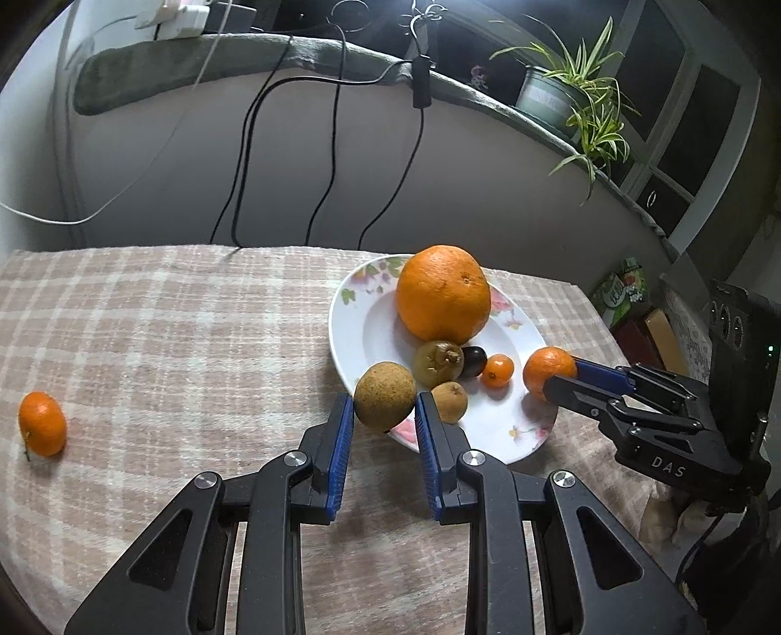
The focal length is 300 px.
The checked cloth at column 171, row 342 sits 16 centimeters from the camera.
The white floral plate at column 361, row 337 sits 19 centimeters from the camera.
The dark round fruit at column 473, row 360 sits 20 centimeters from the camera.
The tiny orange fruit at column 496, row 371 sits 21 centimeters from the camera.
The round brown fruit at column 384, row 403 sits 11 centimeters from the camera.
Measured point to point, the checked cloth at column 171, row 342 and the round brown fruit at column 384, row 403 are 15 centimeters apart.
